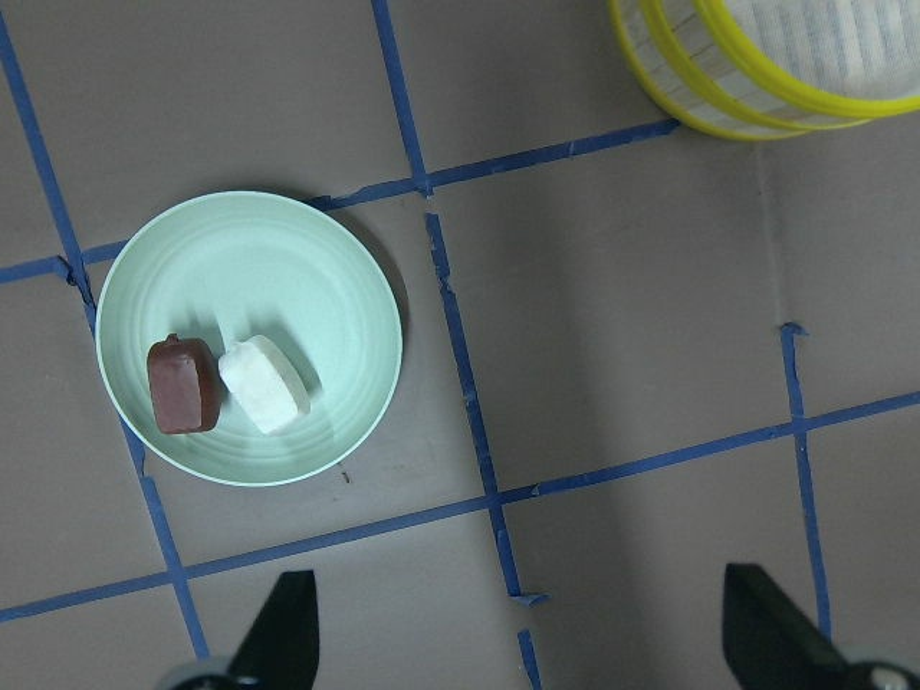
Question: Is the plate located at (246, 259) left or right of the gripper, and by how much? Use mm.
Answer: Around 163 millimeters to the left.

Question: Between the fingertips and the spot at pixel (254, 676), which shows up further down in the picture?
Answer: In the picture, the spot at pixel (254, 676) appears further down.

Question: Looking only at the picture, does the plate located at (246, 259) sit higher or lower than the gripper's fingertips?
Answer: In the picture, the plate located at (246, 259) appears higher than the gripper's fingertips.

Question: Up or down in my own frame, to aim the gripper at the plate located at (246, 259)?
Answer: Go up.

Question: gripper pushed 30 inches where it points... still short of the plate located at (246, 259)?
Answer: No.

